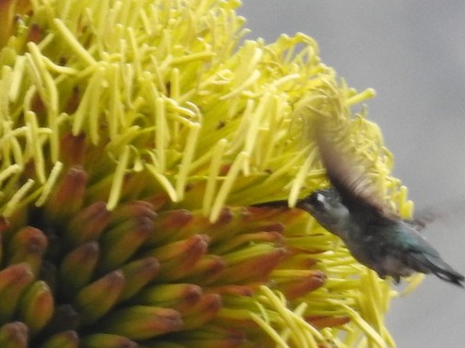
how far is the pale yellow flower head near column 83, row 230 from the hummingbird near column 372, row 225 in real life 0.13 meters.
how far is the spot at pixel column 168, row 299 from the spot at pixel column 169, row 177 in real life 0.05 meters.
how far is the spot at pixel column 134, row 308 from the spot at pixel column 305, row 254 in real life 0.10 meters.
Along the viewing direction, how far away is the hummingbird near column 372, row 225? 1.26 meters.
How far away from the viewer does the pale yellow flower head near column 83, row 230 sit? 1.21 meters.
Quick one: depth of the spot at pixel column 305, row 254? 1.27 meters.
